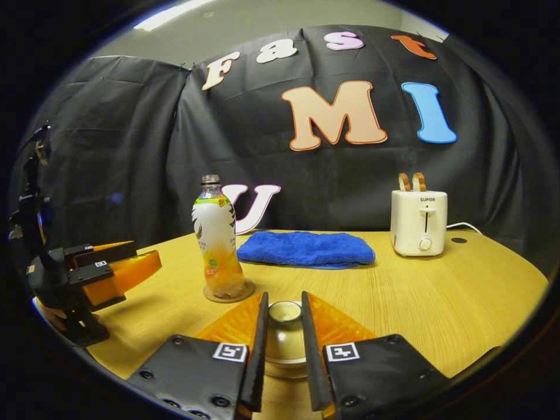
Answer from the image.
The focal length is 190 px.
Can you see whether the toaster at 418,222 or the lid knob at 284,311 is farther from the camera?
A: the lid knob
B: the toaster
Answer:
B
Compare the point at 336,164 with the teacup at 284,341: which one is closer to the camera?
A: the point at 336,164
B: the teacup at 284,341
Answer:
B
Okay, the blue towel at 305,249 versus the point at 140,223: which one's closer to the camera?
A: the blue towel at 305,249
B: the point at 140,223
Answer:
A
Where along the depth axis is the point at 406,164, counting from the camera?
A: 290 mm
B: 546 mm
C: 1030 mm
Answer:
B
